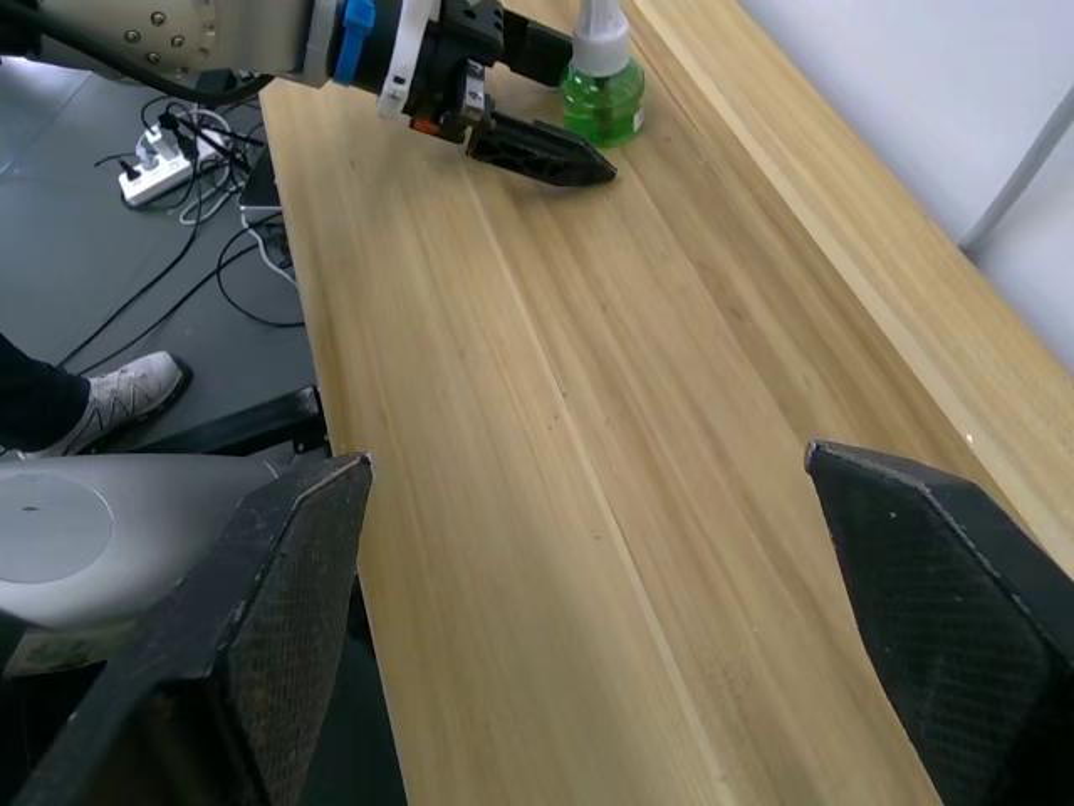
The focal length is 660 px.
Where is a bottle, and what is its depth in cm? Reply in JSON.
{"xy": [601, 84], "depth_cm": 32.3}
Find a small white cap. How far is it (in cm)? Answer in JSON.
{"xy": [601, 34], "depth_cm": 30.6}
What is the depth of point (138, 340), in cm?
116.4
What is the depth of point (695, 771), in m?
0.21
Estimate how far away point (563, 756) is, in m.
0.22
